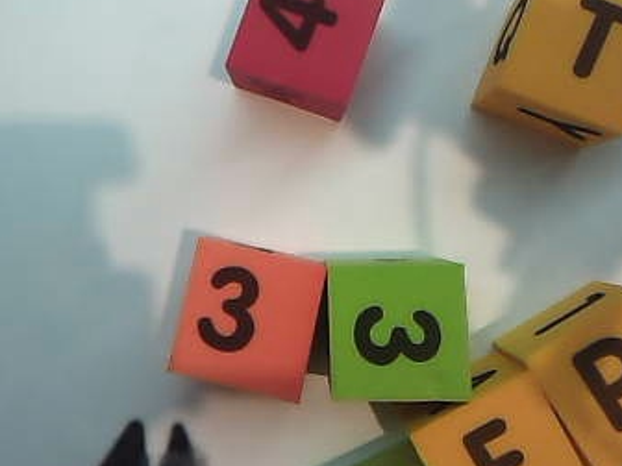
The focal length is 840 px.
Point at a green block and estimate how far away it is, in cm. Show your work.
Position in the image: (395, 311)
Opposite edges: (398, 261), (398, 400)
Size in pixels = 400 - 261 = 139 px
Physical size ≈ 5.0 cm
Distance from the camera = focal length × physical size / size in pixels = 840 × 5.0 / 139 = 30.2 cm
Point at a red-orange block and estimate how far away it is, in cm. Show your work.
Position in the image: (250, 302)
Opposite edges: (233, 385), (265, 250)
Size in pixels = √((265 - 233)² + (385 - 250)²) = 139 px
Physical size ≈ 5.1 cm
Distance from the camera = focal length × physical size / size in pixels = 840 × 5.1 / 139 = 30.8 cm
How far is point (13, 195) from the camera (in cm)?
37.8
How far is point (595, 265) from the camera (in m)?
0.357
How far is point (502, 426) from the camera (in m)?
0.306
